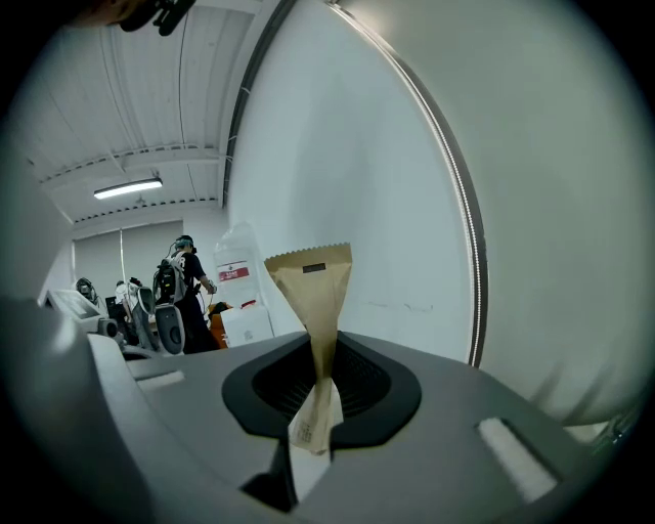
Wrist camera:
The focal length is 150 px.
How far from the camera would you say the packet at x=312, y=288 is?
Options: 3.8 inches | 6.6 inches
3.8 inches

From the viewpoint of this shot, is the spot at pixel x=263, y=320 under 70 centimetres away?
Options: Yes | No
No

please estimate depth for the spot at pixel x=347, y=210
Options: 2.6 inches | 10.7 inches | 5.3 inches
10.7 inches

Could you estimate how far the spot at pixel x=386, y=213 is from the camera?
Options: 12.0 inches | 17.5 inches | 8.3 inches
8.3 inches

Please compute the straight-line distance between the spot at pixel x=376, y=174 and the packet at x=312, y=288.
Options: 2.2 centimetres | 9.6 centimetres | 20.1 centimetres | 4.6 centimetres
20.1 centimetres

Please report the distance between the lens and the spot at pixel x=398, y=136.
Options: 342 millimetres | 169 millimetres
169 millimetres

